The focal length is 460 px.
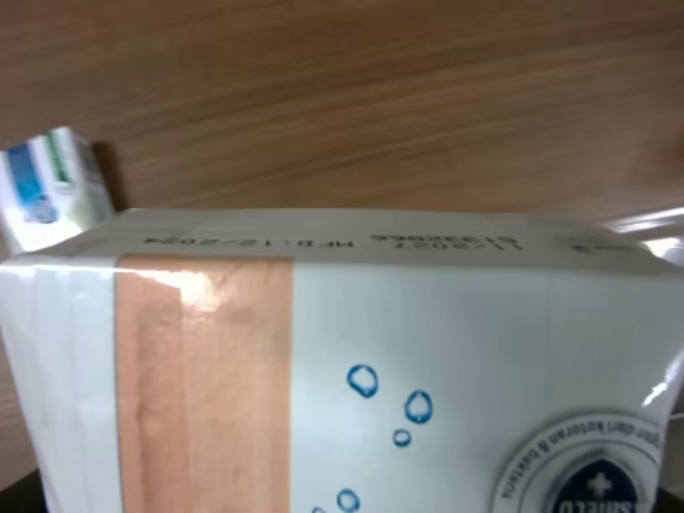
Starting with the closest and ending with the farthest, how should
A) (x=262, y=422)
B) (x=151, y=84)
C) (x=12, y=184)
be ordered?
(x=262, y=422), (x=12, y=184), (x=151, y=84)

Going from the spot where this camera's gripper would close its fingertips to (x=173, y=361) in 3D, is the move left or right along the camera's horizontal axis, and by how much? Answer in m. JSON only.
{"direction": "left", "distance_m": 0.018}

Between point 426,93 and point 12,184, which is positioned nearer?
point 12,184

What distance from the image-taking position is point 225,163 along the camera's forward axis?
0.922 feet

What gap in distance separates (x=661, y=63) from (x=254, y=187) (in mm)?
285

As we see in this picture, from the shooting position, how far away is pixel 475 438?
0.054 metres

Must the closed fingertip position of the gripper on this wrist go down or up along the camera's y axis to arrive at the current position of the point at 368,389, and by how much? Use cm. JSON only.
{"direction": "up", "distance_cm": 1.8}

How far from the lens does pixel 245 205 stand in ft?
0.915

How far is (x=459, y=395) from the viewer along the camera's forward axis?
53 millimetres

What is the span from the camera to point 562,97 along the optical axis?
302mm

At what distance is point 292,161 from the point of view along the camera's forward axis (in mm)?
284

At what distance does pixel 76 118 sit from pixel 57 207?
0.069 m

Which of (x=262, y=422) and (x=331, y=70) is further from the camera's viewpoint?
(x=331, y=70)

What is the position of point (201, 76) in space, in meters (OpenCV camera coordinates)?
(-0.088, -0.112, 0.287)

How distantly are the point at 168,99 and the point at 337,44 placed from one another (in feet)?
0.365

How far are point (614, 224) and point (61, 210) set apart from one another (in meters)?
0.324

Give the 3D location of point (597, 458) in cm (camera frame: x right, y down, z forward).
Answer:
(3.0, 2.4, 5.4)

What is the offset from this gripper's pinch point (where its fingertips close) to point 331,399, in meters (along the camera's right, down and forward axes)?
(0.000, -0.017, -0.042)

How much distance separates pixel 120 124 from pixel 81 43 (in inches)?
2.33

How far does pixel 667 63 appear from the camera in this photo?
0.311m

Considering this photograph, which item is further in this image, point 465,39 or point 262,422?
point 465,39

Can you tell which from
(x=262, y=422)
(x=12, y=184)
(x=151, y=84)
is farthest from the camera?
(x=151, y=84)

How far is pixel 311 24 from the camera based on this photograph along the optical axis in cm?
29.7

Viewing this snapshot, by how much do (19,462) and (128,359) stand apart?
27.0cm

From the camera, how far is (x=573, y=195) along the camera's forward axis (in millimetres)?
293

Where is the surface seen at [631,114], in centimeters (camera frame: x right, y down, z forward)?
(19.2, -9.4, 30.4)

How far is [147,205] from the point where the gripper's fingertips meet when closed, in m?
0.223
